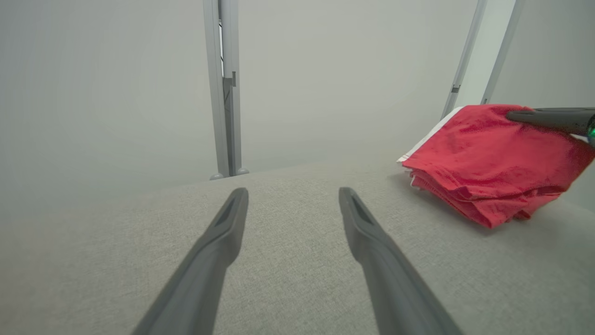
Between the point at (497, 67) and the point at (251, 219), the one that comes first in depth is the point at (251, 219).
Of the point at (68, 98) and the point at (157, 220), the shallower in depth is the point at (157, 220).
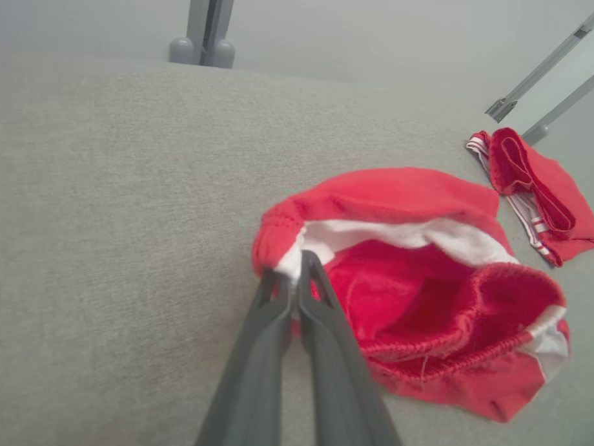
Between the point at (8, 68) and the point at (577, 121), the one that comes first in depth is the point at (8, 68).
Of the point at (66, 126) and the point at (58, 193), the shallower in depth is the point at (58, 193).
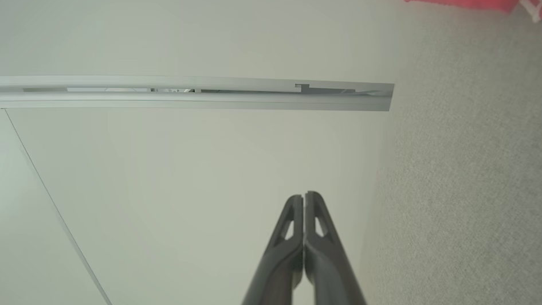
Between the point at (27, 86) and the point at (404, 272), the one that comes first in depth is the point at (404, 272).
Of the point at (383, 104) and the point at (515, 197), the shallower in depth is the point at (515, 197).
